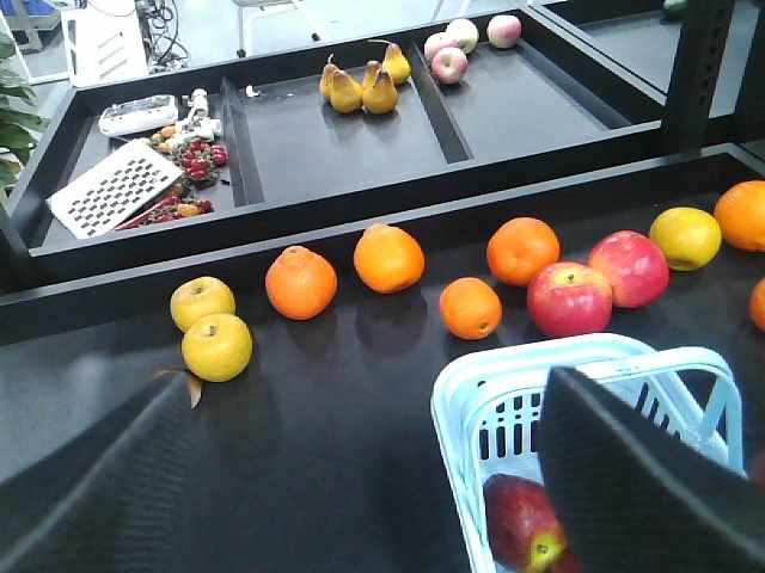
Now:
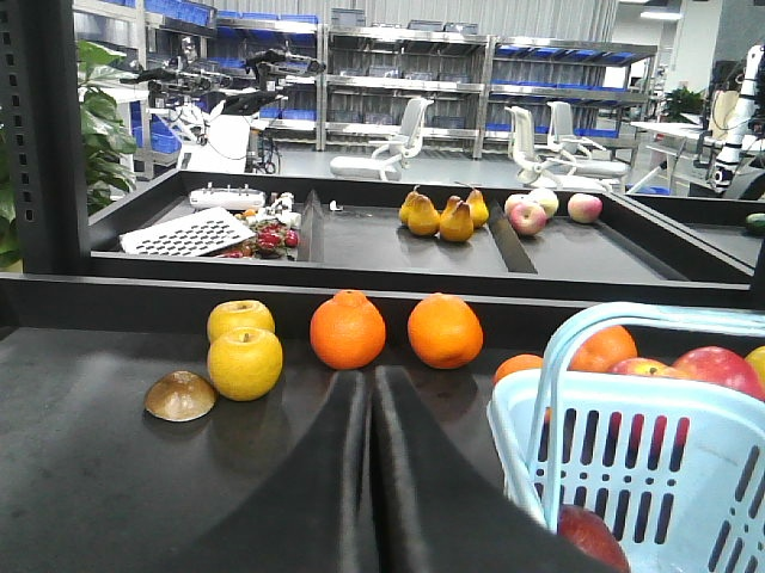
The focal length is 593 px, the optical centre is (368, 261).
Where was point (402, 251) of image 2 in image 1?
[332, 141]
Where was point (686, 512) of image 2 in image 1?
hidden
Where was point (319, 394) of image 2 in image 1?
[292, 351]
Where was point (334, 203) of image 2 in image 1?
[250, 88]
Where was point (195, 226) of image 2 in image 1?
[118, 171]
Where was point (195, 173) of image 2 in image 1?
[95, 90]
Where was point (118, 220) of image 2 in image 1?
[38, 182]
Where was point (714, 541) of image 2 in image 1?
hidden
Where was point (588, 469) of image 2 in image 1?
[521, 413]
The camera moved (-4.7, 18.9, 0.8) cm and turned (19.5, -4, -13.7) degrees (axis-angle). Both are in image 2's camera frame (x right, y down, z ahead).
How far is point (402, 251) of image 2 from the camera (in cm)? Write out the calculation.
Same point in image 1: (332, 141)
Lens distortion: small
With the camera's turn undone = (332, 141) rotated by (-19.5, 4, 13.7) degrees = (379, 343)
Shift in y = 343 − 251 = 92 px
Pixels from centre = 343 − 261 = 82 px
Depth = (focal length × move down − pixels from centre × move ahead) / shift = (593 × 18.9 − 82 × 0.8) / 92 = (11207.7 − 65.6) / 92 = 11142.1 / 92 = 121.1 cm
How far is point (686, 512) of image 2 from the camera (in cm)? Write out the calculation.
Same point in image 1: hidden, so can't triangulate
Estimated depth ≈ 44.6 cm
